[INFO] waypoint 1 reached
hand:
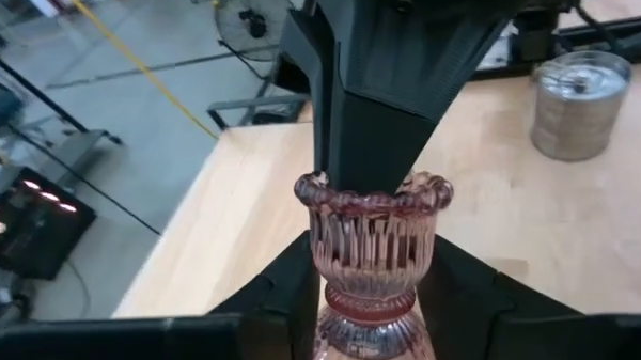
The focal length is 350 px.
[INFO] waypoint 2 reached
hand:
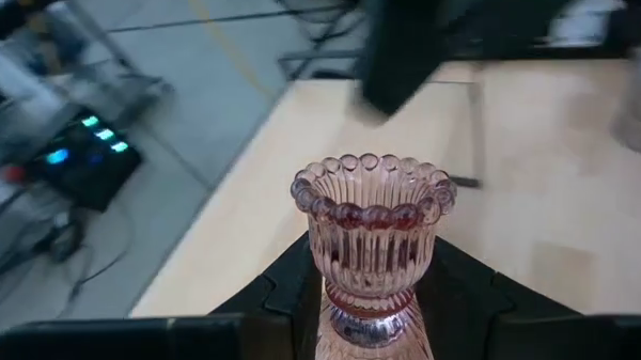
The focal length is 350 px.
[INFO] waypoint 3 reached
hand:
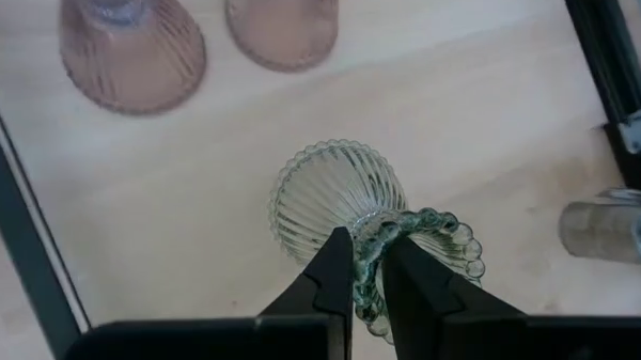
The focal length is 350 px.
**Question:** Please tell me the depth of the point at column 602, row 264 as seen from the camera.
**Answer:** roughly 0.478 m

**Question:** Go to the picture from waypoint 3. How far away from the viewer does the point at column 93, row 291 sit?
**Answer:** roughly 0.170 m

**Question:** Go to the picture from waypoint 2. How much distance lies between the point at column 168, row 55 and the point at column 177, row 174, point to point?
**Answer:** roughly 1.694 m

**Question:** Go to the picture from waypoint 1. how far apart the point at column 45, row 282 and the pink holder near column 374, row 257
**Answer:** roughly 2.497 m

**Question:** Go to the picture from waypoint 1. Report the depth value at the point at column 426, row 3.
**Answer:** roughly 0.087 m

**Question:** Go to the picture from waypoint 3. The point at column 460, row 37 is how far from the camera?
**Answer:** roughly 0.249 m

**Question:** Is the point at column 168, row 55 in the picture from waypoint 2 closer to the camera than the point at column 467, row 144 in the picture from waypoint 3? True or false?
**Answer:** false

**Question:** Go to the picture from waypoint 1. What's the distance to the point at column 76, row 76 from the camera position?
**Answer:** roughly 3.975 m

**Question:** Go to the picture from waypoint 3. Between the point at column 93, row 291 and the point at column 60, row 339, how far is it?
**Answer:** roughly 0.036 m

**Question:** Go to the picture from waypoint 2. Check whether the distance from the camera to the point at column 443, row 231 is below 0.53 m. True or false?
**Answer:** true

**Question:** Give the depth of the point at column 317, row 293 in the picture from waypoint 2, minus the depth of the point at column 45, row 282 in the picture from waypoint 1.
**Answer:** -1.874 m

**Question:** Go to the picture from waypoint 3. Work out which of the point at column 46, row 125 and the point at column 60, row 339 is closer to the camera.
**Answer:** the point at column 60, row 339

